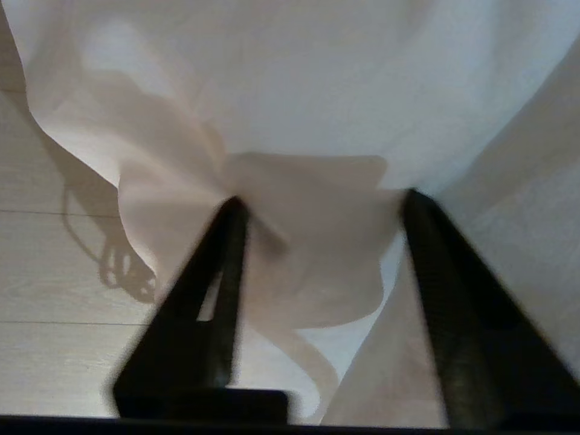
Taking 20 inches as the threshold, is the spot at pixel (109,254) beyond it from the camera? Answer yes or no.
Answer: yes
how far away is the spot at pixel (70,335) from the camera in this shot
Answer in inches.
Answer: 27.9
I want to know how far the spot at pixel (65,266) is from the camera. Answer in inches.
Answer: 27.2
